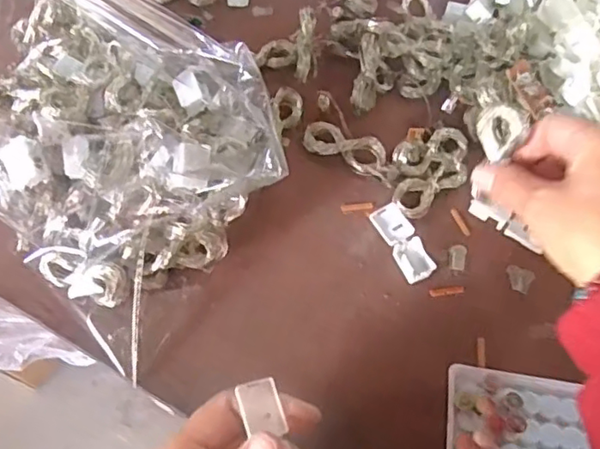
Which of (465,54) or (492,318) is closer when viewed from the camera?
(492,318)

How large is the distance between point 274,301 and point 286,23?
0.812 ft

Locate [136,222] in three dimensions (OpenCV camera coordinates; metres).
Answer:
(-0.102, -0.001, 0.368)

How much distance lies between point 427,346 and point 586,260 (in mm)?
127

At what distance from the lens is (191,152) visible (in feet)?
1.169

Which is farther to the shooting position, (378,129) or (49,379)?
(49,379)

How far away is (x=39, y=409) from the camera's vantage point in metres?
1.055

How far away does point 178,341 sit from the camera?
0.373m

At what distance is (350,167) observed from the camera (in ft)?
1.430

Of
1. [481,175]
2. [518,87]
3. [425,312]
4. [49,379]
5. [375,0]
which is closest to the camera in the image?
[481,175]

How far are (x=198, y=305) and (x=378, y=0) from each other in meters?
0.306

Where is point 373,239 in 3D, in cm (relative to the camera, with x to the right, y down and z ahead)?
(5.0, 1.0, 40.8)

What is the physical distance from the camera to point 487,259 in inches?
16.01

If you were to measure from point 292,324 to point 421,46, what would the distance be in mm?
234

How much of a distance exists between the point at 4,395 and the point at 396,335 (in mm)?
917

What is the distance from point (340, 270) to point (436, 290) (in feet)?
0.207

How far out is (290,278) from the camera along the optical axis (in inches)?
15.52

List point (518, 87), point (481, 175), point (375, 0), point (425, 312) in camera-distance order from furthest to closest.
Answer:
1. point (375, 0)
2. point (518, 87)
3. point (425, 312)
4. point (481, 175)

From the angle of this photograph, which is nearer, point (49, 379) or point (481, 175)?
point (481, 175)

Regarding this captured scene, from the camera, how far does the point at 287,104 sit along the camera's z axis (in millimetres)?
447

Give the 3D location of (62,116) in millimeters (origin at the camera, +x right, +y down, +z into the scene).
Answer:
(-146, -66, 358)

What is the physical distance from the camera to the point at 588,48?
440 millimetres

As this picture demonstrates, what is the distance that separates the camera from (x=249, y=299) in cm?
38.6
